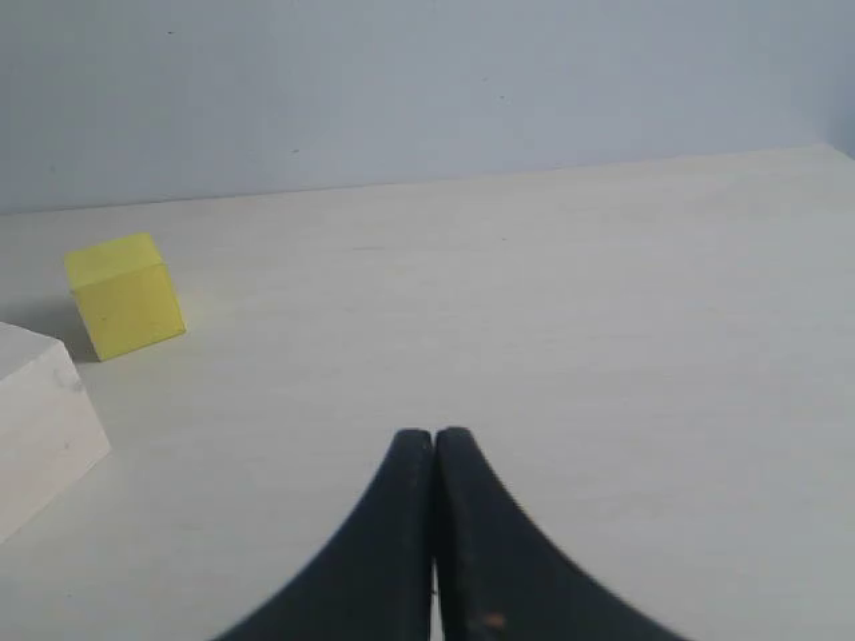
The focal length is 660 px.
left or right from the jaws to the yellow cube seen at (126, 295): Left
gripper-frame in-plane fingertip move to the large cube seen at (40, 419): Left by 7.9 inches and down by 4.3 inches
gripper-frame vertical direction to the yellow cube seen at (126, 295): Down
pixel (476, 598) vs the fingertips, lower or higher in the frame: Lower
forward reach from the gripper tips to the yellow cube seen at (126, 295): 12.8 inches
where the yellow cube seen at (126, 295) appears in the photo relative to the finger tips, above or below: Above
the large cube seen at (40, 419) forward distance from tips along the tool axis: 8.0 inches
